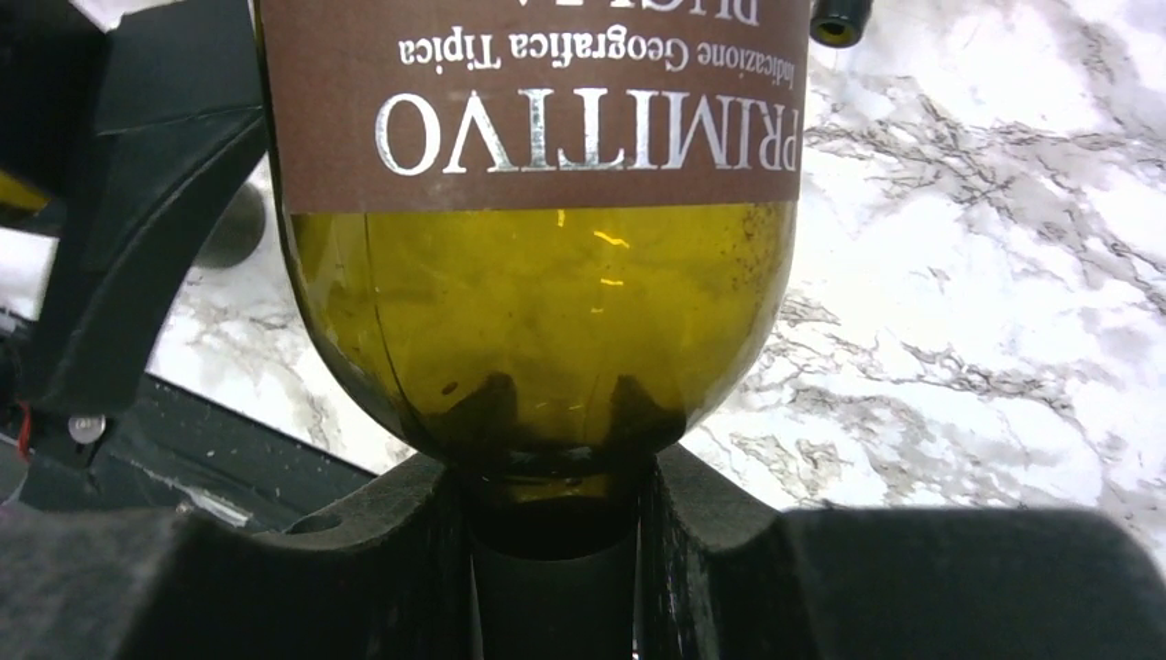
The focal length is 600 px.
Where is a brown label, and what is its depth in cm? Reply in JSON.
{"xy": [459, 103], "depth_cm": 5.9}
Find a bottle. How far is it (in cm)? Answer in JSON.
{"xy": [536, 150], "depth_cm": 5.9}
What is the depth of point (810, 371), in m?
0.378
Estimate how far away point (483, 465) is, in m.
0.079
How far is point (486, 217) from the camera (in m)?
0.061
